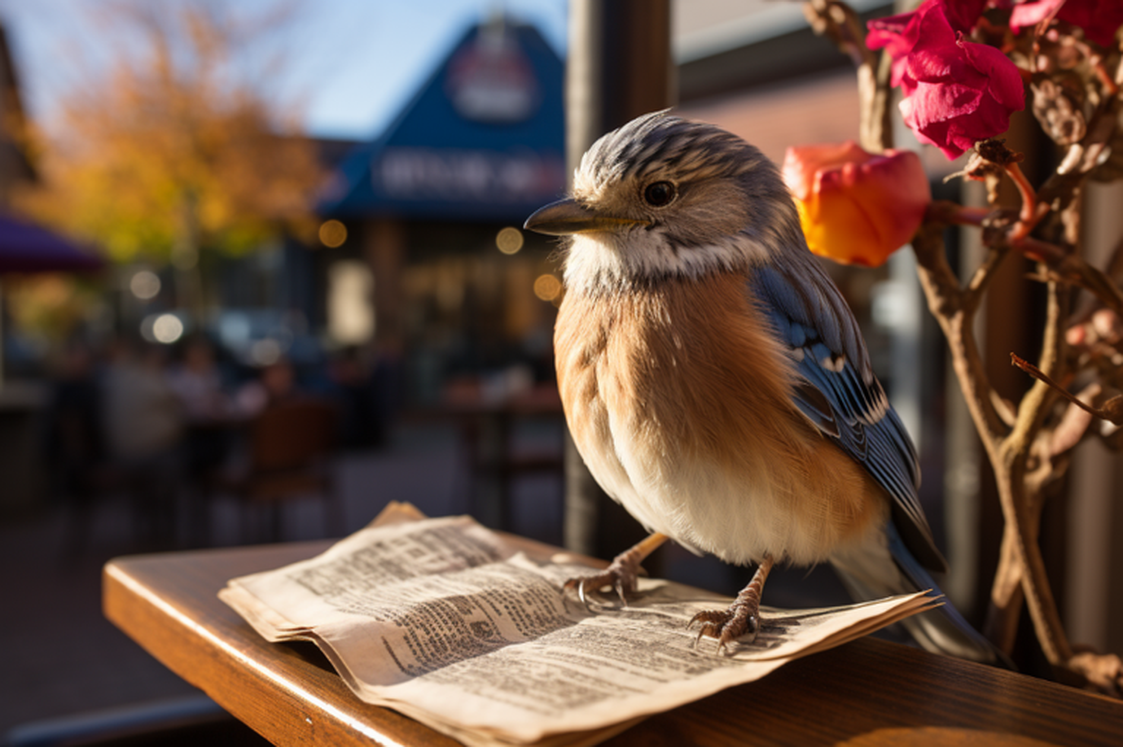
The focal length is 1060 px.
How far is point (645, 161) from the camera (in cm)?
20.9
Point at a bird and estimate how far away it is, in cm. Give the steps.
Location: (731, 379)
Endpoints: (595, 142), (938, 651)
Size in pixels = sqrt((938 - 595)^2 + (651 - 142)^2) = 614 px
True size ≈ 12.2 cm
Depth = focal length * true size / size in pixels = 1060 * 12.2 / 614 = 21.1 cm
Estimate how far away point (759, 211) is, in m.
0.21
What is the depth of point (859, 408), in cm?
21.7
